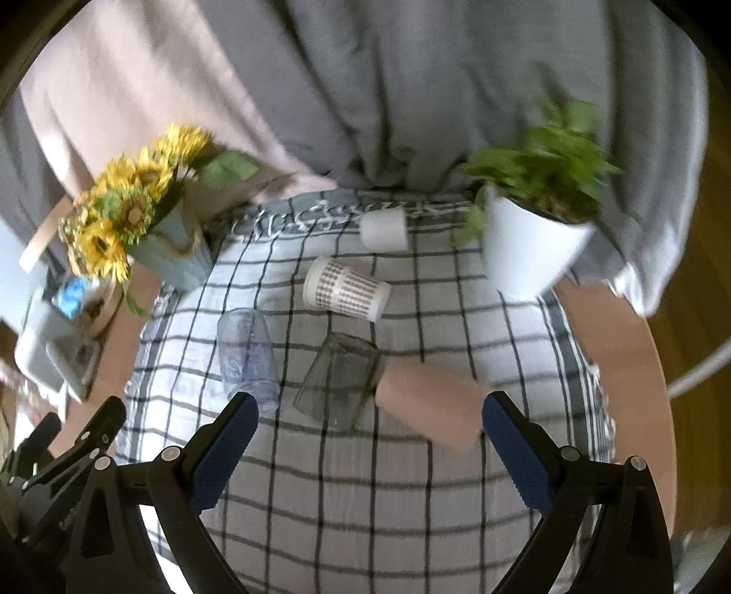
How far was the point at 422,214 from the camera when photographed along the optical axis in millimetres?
458

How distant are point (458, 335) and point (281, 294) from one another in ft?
0.834

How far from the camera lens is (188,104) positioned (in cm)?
27.6

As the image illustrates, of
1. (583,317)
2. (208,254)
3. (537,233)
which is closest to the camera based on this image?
(537,233)

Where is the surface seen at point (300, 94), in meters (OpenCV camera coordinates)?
(-0.086, -0.280, 0.275)

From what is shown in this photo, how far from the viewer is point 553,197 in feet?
0.798

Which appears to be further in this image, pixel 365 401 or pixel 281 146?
pixel 281 146

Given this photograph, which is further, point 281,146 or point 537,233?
point 281,146

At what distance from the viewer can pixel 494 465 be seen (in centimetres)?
24.1

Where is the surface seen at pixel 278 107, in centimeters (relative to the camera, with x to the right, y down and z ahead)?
(-12.6, -29.1, 30.9)

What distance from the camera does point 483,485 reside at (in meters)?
0.232

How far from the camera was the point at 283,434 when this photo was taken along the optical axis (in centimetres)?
29.0

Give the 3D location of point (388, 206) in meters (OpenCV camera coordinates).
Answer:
(0.036, -0.179, 0.457)

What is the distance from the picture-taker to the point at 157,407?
30.8 centimetres

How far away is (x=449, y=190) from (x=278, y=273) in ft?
1.062

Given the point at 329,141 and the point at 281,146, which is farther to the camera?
the point at 281,146

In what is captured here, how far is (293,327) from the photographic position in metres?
0.368

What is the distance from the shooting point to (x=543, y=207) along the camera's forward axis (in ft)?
0.827

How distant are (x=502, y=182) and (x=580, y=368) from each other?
0.249 m

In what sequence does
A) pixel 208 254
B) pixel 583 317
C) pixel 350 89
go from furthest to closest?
pixel 208 254, pixel 583 317, pixel 350 89

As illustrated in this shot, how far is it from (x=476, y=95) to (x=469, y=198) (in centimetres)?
19.6

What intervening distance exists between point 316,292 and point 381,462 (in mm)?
217

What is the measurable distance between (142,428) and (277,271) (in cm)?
33.4
